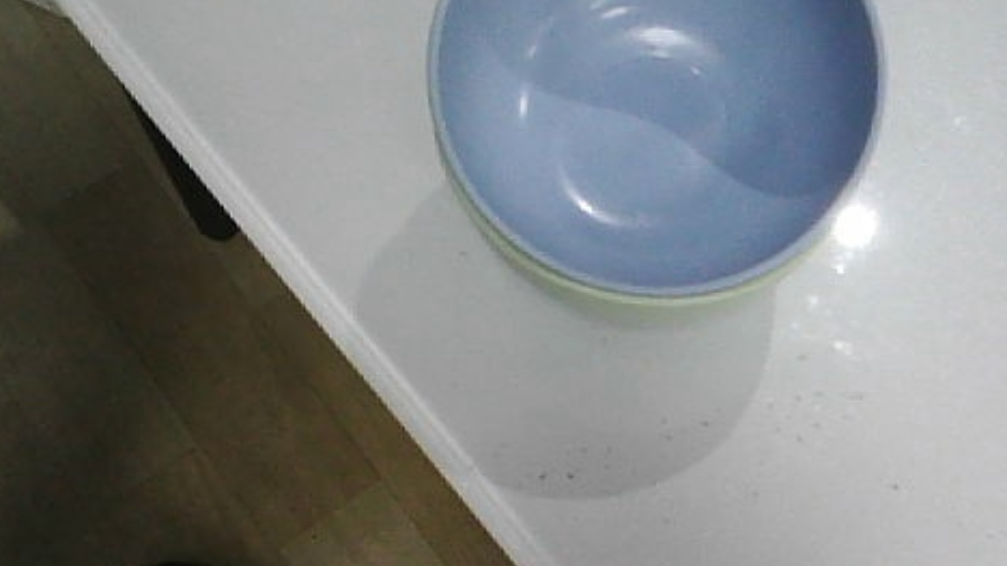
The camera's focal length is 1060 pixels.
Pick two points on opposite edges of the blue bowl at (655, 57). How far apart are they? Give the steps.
True size ~ 13.2 cm
Opposite edges: (431, 94), (876, 94)
Size in the image = 876 - 431 = 445 px
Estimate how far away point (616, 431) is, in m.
0.350
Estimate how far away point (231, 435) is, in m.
1.155
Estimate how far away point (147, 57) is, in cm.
39.0
